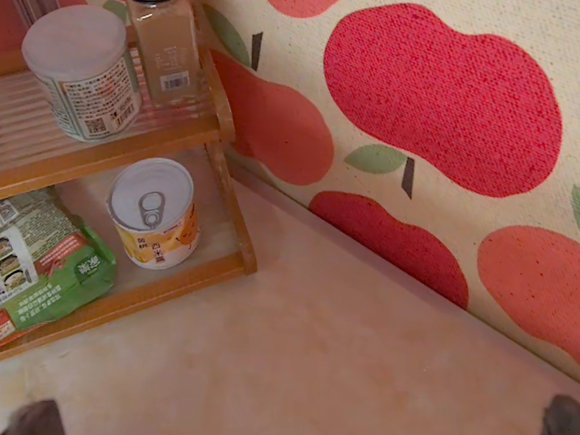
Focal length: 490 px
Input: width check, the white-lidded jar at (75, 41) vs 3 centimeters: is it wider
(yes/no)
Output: Yes
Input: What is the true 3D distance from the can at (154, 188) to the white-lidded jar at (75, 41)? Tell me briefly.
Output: The distance separating the can at (154, 188) and the white-lidded jar at (75, 41) is roughly 14.8 centimeters.
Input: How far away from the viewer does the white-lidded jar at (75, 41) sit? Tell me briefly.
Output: The distance between the lens and the white-lidded jar at (75, 41) is 34.8 centimeters.
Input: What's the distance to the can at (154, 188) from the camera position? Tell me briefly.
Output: The estimated depth of the can at (154, 188) from the camera is 44.9 centimeters.
